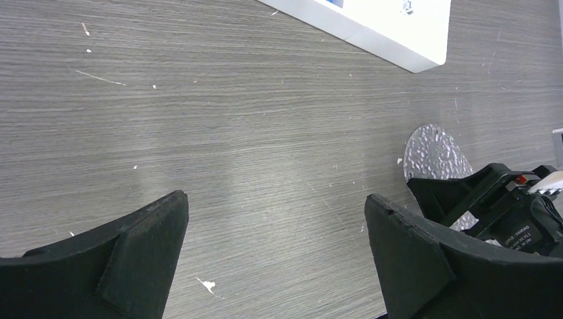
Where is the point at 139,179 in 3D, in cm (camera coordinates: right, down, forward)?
(-12.2, 1.8, 25.6)

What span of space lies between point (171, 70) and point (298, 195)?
17.8 cm

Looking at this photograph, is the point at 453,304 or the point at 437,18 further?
the point at 437,18

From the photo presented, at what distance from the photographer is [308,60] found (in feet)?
1.112

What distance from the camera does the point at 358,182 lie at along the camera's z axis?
0.365 metres

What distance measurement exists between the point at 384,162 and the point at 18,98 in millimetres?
372

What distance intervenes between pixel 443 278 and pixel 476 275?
1.4 cm

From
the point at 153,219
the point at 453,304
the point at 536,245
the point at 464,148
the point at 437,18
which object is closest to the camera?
the point at 453,304

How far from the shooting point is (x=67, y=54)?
23.6 centimetres

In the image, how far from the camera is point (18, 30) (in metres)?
0.223

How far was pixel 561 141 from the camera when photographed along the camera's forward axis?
27.1cm

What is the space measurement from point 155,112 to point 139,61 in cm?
4.6

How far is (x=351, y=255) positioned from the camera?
356 mm

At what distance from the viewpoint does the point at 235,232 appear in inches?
11.56

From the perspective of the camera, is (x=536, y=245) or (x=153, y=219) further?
(x=536, y=245)

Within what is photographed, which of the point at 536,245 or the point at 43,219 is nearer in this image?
the point at 43,219

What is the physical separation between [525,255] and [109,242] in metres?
0.103

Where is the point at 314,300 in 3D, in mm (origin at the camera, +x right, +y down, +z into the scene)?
(37, 157, 331)

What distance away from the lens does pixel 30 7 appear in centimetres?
22.6

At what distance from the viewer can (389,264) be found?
11.4 centimetres

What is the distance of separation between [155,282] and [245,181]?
0.632 feet

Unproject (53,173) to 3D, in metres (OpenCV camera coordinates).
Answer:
(-0.178, 0.011, 0.229)

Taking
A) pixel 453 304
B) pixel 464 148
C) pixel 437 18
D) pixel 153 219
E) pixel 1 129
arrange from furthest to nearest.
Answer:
pixel 464 148 > pixel 437 18 > pixel 1 129 > pixel 153 219 > pixel 453 304
